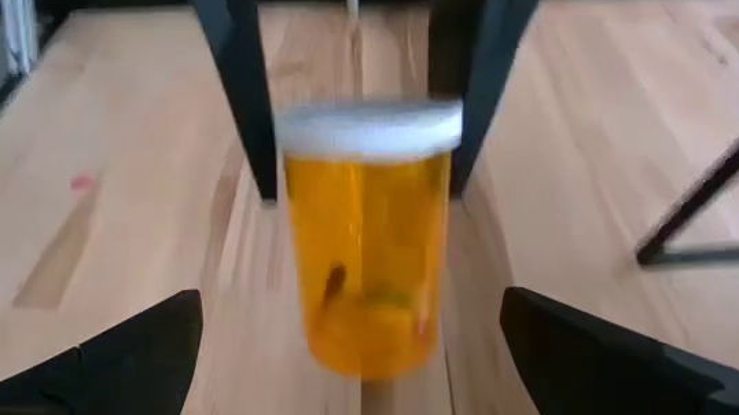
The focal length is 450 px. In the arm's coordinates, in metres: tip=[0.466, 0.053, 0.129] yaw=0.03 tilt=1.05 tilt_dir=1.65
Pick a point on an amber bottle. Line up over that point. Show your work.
Amber bottle: at (368, 237)
Where the gripper would land: (359, 361)
Error right in the image ≈ 0.004 m
Error up in the image ≈ 0.021 m
Image right, in the arm's axes = (cos(yaw), sin(yaw)) = (cos(0.03), sin(0.03)) = (1.000, 0.030)
Image up, in the arm's axes = (-sin(yaw), cos(yaw)) = (-0.030, 1.000)
Move = error right * image right + error up * image up = 0.004 * (1.000, 0.030) + 0.021 * (-0.030, 1.000) = (0.003, 0.021) m
Target = tip + move = (0.466, 0.053) + (0.003, 0.021) = (0.469, 0.074) m
Length of the move = sqrt(0.003^2 + 0.021^2) = 0.021 m
Lined up already (within 0.02 m)? 0.021 >= 0.02, so no
